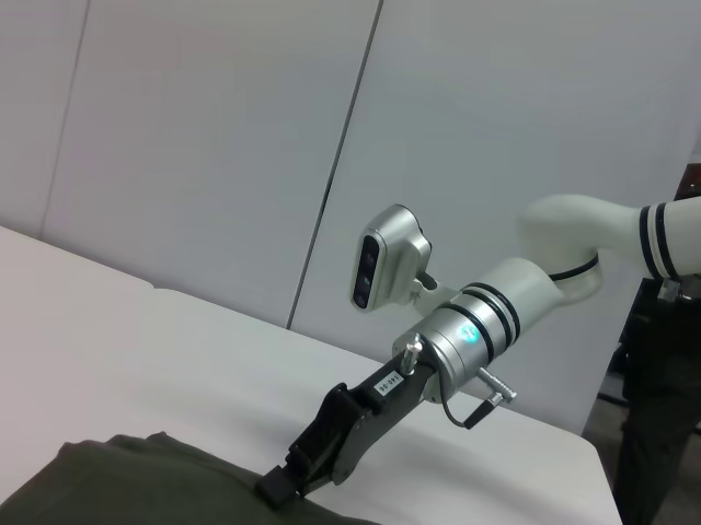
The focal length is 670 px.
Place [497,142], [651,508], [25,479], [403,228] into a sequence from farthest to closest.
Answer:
1. [651,508]
2. [497,142]
3. [403,228]
4. [25,479]

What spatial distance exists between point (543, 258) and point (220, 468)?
301 mm

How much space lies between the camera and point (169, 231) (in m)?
0.881

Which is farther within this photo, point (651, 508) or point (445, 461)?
point (651, 508)

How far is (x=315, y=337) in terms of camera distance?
33.85 inches

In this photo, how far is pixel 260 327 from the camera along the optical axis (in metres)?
0.837

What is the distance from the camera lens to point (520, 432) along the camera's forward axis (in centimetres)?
75.2

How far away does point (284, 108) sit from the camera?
0.830 m

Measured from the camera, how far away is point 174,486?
0.441m

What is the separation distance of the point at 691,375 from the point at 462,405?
1.076m

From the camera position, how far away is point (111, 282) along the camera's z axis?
0.839m

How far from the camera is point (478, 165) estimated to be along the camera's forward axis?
2.603ft

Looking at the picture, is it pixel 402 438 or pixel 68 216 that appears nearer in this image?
pixel 402 438

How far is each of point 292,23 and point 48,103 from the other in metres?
0.347

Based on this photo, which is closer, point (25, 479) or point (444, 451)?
point (25, 479)

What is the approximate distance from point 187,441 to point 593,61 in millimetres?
589

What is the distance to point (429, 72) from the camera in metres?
0.790

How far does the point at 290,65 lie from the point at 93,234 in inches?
13.79

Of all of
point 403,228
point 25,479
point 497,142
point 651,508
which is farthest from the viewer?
point 651,508

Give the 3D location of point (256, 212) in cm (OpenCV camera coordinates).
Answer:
(-11.0, -7.0, 85.4)

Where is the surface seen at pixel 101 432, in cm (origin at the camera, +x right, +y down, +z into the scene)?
(-17.8, 12.3, 49.6)

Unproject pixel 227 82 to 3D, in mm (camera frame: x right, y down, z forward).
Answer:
(-145, -232, 840)

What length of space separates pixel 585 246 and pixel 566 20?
13.70 inches
